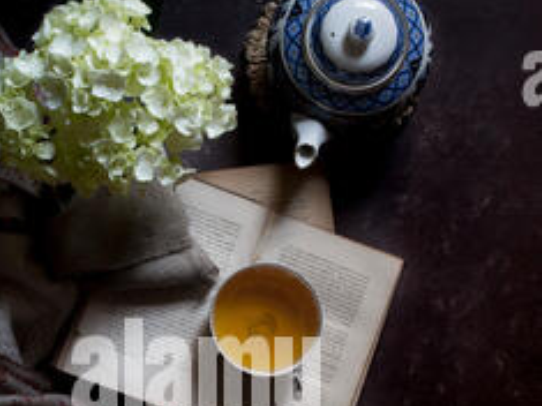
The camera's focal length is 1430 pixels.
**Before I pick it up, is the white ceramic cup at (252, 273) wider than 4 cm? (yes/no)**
yes

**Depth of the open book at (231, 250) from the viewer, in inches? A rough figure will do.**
I'd say 47 in.

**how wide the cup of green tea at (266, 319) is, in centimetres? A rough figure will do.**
That'd be about 9 cm.

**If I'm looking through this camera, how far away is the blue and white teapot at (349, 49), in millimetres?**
Close to 1089 mm.

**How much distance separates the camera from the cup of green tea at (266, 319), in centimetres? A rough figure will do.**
118 cm, roughly.

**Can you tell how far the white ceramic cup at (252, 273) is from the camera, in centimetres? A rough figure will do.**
The depth is 117 cm.

